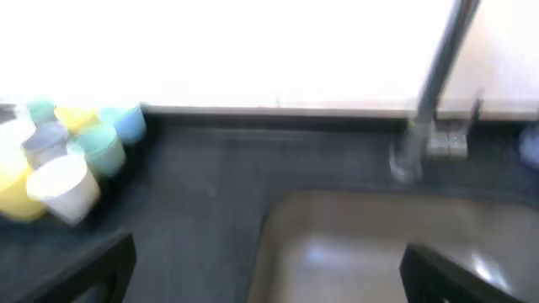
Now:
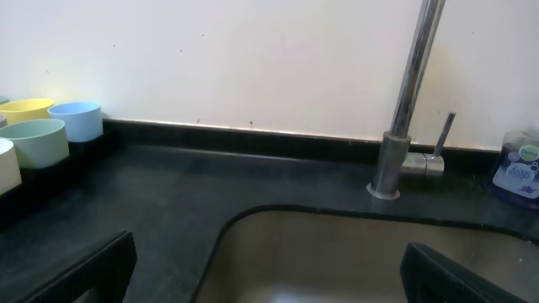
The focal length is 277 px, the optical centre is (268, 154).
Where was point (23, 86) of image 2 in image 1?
[65, 83]
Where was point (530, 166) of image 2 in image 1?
out of view
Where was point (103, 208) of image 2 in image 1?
[164, 201]
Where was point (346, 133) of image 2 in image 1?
[372, 105]
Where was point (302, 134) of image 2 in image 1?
[328, 108]
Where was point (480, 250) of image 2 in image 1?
[491, 221]
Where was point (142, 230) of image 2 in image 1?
[200, 220]
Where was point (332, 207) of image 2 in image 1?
[356, 188]
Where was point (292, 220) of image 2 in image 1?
[321, 202]
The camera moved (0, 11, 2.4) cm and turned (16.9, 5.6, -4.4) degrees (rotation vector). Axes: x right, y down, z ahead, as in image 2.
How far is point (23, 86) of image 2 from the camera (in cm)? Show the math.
In image 1: (65, 83)
Lens distortion: small
With the camera's turn undone = (65, 83) rotated by (-16.9, -5.6, 4.4) degrees = (33, 147)
Disparity in y = 147 − 86 = 61 px
Pixels from centre = 147 − 154 = -7 px
Depth = (focal length × move down − pixels from centre × move ahead) / disparity = (277 × 11 − (-7) × 2.4) / 61 = (3047 − (-16.8)) / 61 = 3063.8 / 61 = 50.2 cm
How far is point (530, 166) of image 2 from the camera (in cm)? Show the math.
In image 1: out of view, so can't triangulate
Estimated depth ≈ 39.5 cm
